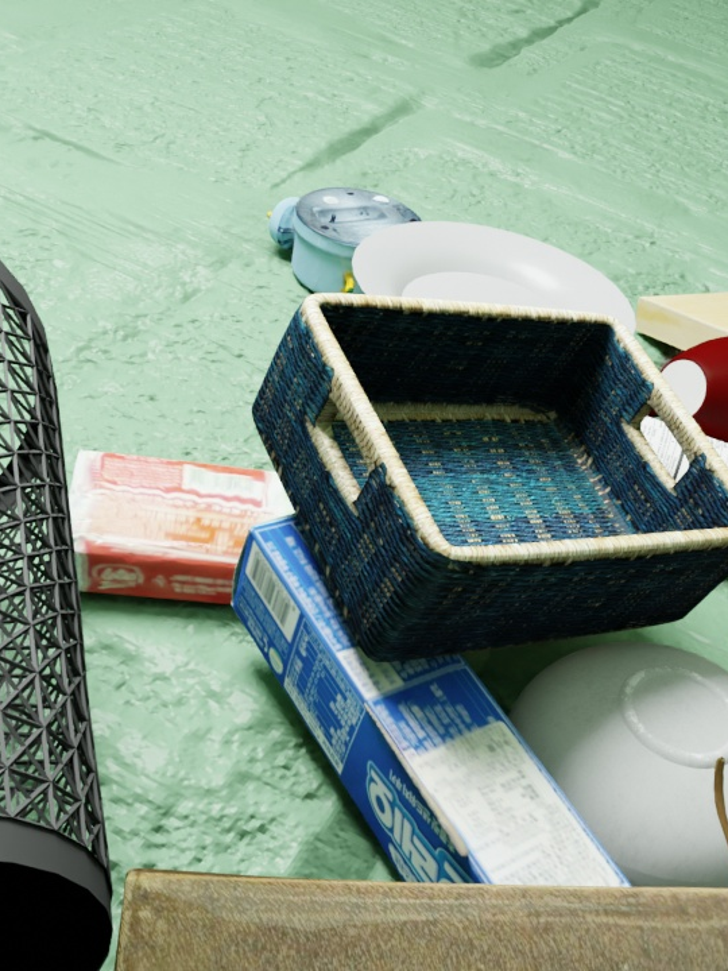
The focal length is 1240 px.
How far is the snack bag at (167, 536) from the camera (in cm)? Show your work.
Opposite edges: (69, 486), (292, 512)
Real size ≈ 10.9 cm
Size in pixels = √((292 - 69)² + (512 - 486)²) = 225 px
Distance from the camera = focal length · real size / size in pixels = 1240 · 10.9 / 225 = 60.1 cm
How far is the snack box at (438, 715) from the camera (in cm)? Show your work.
Opposite edges: (255, 527), (519, 884)
Real size ≈ 18.0 cm
Size in pixels = √((519 - 255)² + (884 - 527)²) = 444 px
Distance from the camera = focal length · real size / size in pixels = 1240 · 18.0 / 444 = 50.3 cm
